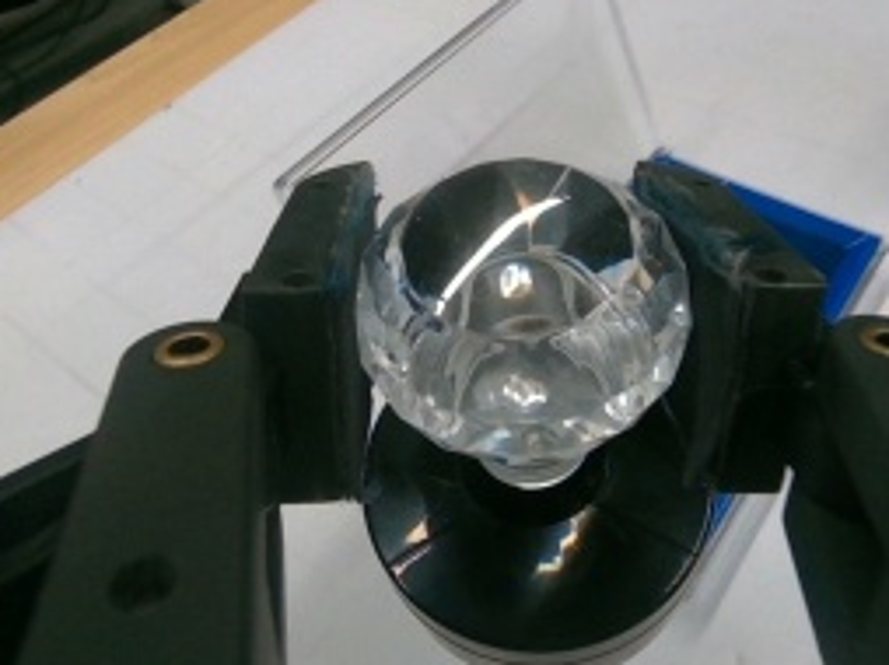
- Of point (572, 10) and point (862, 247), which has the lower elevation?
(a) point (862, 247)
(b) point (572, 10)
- (a)
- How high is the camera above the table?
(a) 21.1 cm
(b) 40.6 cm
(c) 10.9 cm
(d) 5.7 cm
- (a)
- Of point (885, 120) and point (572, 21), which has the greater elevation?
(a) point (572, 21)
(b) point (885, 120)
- (a)
